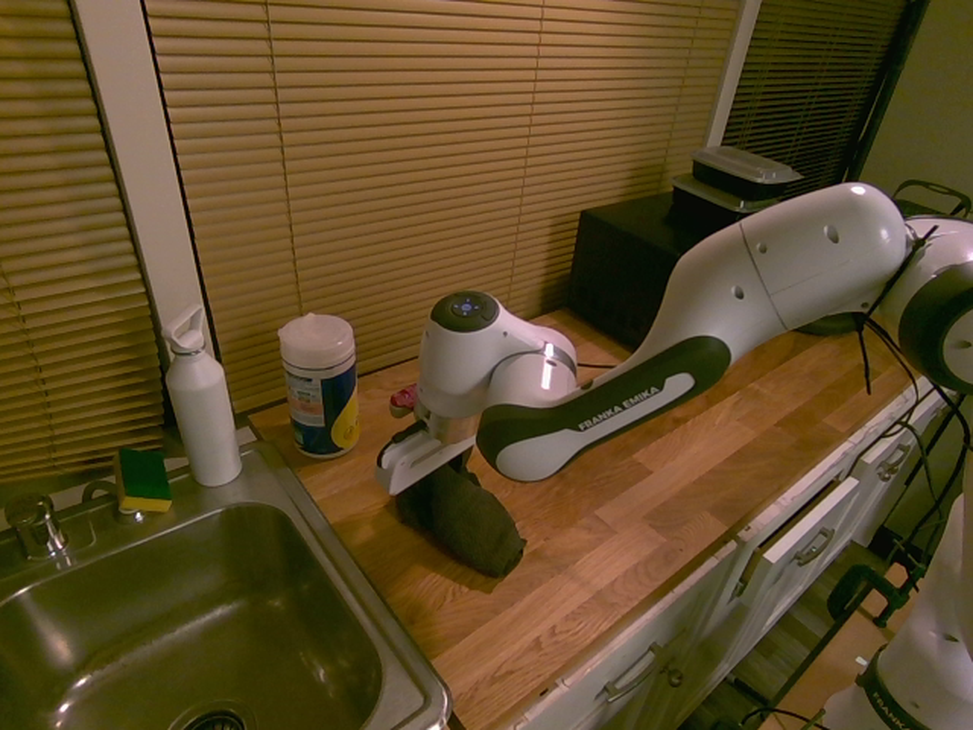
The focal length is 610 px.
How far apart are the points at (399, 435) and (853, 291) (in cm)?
47.4
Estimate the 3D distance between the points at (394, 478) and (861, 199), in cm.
54.4
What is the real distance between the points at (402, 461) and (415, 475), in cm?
5.4
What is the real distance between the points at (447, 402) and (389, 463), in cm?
10.8
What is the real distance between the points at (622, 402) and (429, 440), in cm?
26.7
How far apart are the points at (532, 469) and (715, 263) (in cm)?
25.5
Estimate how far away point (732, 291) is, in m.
0.522
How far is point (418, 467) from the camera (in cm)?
75.0
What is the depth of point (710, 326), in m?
0.526
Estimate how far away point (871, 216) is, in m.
0.475
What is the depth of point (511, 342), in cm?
63.9
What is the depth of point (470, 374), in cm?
64.4
